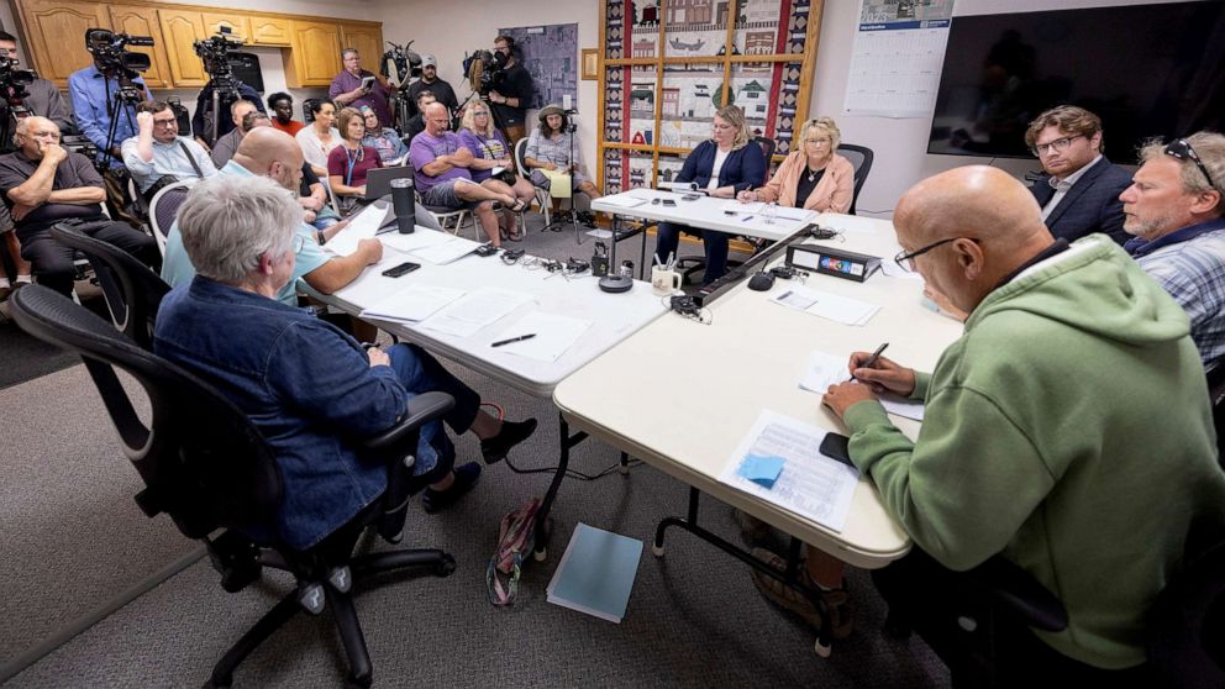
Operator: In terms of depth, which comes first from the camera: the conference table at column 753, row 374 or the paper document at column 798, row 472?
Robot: The paper document
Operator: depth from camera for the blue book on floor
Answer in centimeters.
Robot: 175.0 centimetres
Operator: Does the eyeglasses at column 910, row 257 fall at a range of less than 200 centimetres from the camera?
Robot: Yes
